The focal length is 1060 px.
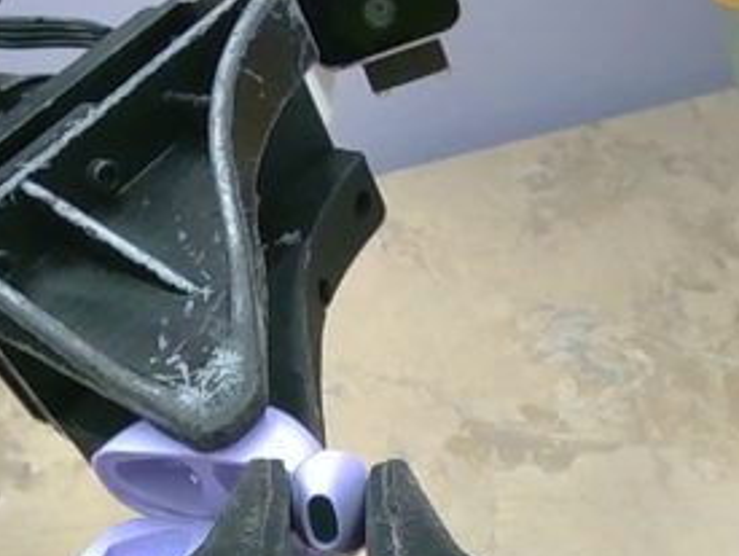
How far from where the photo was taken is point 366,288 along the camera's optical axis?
597mm

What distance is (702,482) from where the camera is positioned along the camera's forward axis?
1.394ft

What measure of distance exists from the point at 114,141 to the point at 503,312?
0.352m

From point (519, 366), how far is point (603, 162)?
0.203 meters

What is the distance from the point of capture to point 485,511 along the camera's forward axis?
436 millimetres

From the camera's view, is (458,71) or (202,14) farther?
(458,71)

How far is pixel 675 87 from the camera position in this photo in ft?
2.443

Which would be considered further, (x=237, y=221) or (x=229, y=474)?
(x=237, y=221)

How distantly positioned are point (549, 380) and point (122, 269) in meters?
0.328

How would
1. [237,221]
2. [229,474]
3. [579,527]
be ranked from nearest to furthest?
[229,474], [237,221], [579,527]

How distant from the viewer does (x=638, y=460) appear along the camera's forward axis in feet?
1.453

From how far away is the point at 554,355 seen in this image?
513 millimetres

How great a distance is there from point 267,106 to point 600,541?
0.822 feet

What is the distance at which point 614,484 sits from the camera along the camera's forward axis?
43.3 cm

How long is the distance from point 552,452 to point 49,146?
0.298 metres

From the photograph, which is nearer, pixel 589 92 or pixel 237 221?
pixel 237 221

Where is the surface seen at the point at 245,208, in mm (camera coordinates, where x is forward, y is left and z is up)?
(205, 24, 13)

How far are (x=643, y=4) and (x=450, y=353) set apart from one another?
317 millimetres

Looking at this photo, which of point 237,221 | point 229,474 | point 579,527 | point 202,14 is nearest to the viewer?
point 229,474

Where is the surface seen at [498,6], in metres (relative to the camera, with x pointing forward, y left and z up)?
(0.702, -0.083, 0.174)

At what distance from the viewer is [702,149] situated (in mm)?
650

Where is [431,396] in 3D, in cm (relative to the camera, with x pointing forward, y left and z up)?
(50.6, -2.9, -5.7)

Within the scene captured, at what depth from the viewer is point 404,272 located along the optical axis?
1.978 ft
